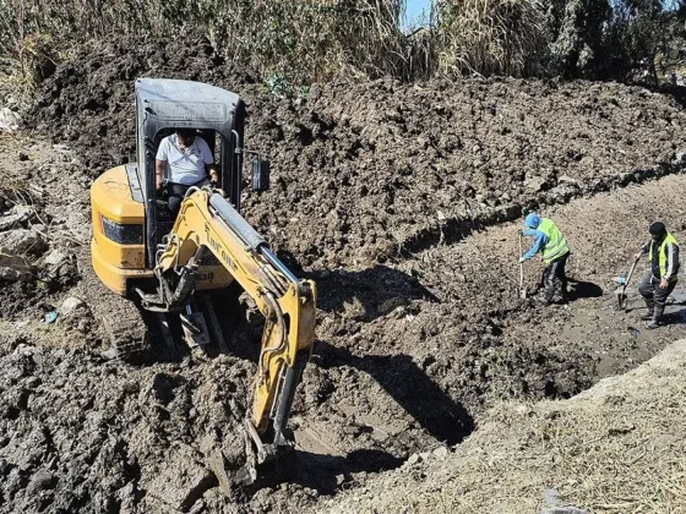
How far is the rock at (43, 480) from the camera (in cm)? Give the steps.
Opposite edges: (26, 488), (56, 479)
Actual size ≈ 25.2 cm
Size in pixels = √((56 − 26)² + (488 − 479)²) = 31 px
Focal length ≈ 770 px
Distance from the camera = focal length × actual size / size in pixels = 770 × 25.2 / 31 = 625.9 cm
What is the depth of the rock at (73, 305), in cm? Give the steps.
Opposite edges: (60, 314), (82, 300)
Actual size ≈ 28.0 cm
Size in pixels = √((82 − 60)² + (314 − 300)²) = 26 px
Distance from the camera = focal length × actual size / size in pixels = 770 × 28.0 / 26 = 829.2 cm
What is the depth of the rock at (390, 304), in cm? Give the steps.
Opposite edges: (377, 312), (405, 298)
Actual size ≈ 36.7 cm
Size in pixels = √((405 − 377)² + (312 − 298)²) = 31 px
Distance from the camera = focal length × actual size / size in pixels = 770 × 36.7 / 31 = 911.6 cm
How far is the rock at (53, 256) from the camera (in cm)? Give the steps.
Opposite edges: (43, 262), (67, 253)
Actual size ≈ 30.0 cm
Size in pixels = √((67 − 43)² + (262 − 253)²) = 26 px
Distance from the camera = focal length × actual size / size in pixels = 770 × 30.0 / 26 = 888.5 cm
